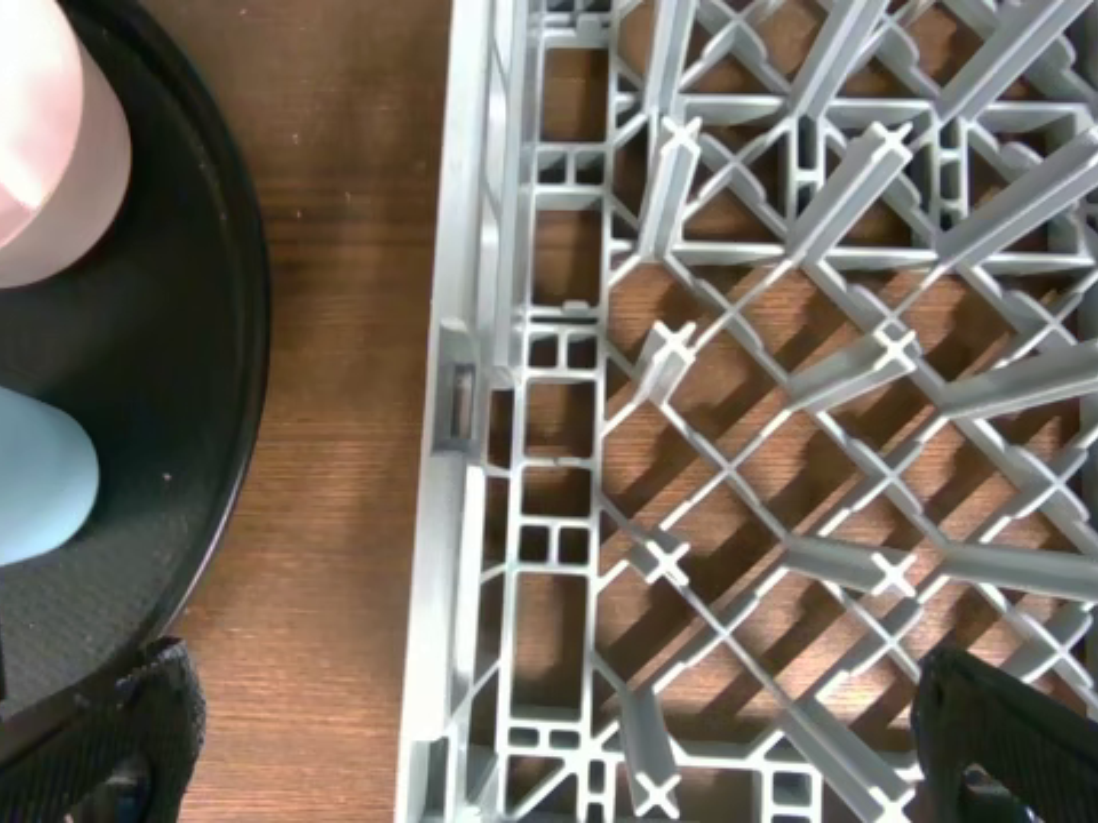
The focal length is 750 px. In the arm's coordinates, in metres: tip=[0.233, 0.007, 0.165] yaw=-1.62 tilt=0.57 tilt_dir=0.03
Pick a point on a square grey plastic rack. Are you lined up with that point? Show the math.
Square grey plastic rack: at (856, 385)
Going straight down, the gripper lands at: (571, 577)
Offset right in the picture ≈ 0.077 m
Offset up in the picture ≈ 0.056 m
Picture right, in the arm's axes = (cos(yaw), sin(yaw)) = (cos(-1.62), sin(-1.62)) = (-0.049, -0.999)
Picture up, in the arm's axes = (-sin(yaw), cos(yaw)) = (0.999, -0.049)
Move = offset right × picture right + offset up × picture up = 0.077 × (-0.049, -0.999) + 0.056 × (0.999, -0.049) = (0.052, -0.080) m
Goal = tip + move = (0.233, 0.007) + (0.052, -0.080) = (0.285, -0.073) m
Distance to move = √(0.052² + (-0.080)²) = 0.095 m
Lined up (within 0.02 m)? 0.095 ≥ 0.02, so no
